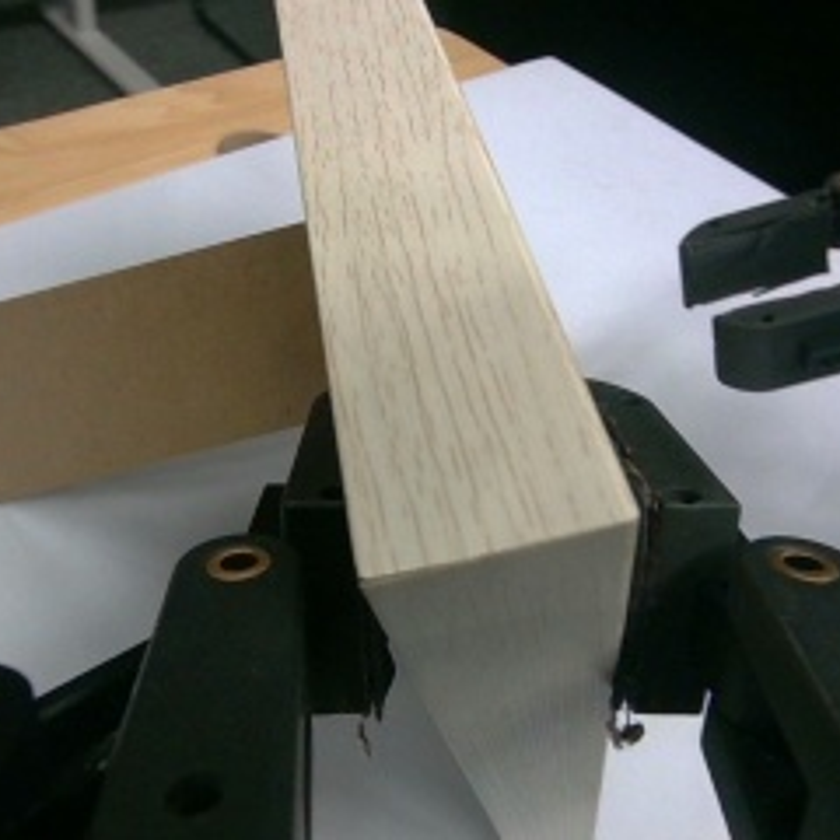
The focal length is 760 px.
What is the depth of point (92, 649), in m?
0.23
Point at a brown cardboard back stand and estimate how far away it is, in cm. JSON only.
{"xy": [103, 376], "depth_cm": 23.2}
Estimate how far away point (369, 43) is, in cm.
11.7
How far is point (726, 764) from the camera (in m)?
0.07
